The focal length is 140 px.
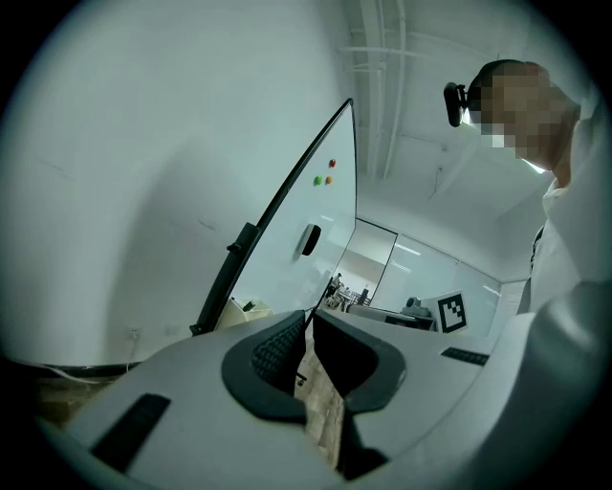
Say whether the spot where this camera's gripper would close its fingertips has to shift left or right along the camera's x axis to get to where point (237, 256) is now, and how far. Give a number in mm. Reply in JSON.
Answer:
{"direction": "left", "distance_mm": 146}

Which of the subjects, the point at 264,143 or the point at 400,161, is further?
the point at 400,161

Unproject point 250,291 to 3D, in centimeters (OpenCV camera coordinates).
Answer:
(-14.6, 12.5, 34.1)

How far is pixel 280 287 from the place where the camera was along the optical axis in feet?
1.614

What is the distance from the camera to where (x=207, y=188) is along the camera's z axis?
57.6 cm

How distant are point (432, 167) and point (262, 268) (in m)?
3.033

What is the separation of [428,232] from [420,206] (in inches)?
20.59

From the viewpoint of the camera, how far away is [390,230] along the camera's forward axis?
229.5 cm

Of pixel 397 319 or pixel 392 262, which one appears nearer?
pixel 397 319

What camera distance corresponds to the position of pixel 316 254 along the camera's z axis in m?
0.701

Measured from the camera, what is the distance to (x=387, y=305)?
1970 mm

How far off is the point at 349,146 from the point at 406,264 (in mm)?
2256

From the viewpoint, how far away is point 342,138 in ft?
1.492

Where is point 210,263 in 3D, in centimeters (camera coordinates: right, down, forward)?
(-55.4, 12.2, 73.0)

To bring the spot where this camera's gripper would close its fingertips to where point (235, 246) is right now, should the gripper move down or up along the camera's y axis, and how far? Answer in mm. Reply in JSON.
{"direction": "up", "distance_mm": 46}

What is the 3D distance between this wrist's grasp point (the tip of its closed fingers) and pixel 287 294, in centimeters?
49.6

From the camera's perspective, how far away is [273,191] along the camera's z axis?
3.211 ft

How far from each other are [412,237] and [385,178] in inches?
52.22

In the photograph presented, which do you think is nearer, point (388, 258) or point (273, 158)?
point (273, 158)

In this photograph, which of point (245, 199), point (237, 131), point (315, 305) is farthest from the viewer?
point (315, 305)

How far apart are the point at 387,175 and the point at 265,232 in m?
3.135

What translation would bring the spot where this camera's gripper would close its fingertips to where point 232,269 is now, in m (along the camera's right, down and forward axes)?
(-0.156, 0.000, 0.155)

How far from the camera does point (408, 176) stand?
2301mm

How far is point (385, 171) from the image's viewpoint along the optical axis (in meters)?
2.361

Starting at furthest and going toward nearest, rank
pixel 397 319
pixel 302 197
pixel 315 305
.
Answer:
pixel 315 305
pixel 302 197
pixel 397 319

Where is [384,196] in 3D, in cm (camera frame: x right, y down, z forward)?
(148.3, -87.9, 249.4)

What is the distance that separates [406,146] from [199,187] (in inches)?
109.80
